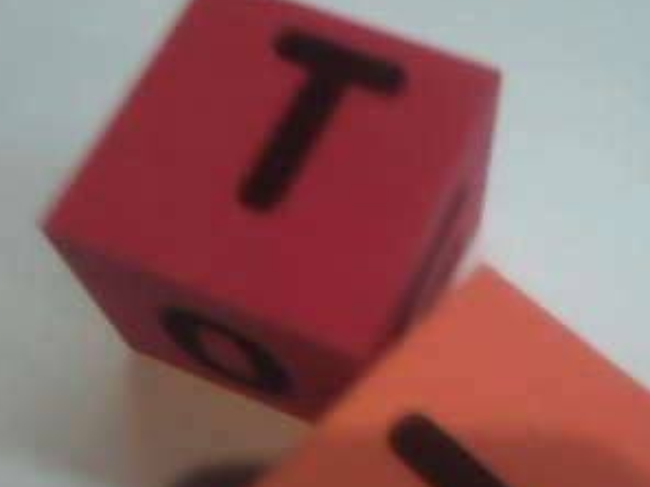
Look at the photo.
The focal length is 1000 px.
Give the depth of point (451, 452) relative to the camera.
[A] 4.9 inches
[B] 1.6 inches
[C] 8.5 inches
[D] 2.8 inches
A

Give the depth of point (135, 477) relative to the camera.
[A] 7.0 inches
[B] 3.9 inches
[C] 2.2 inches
A

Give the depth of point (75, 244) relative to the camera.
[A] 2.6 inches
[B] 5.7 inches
B

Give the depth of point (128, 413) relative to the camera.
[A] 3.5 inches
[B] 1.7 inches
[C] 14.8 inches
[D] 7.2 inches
D

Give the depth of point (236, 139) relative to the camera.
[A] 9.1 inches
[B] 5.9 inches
B

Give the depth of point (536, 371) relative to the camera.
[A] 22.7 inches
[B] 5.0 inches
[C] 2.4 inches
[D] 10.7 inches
B

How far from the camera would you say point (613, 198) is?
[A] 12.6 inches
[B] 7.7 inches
B

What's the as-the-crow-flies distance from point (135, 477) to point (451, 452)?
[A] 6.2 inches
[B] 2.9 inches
B

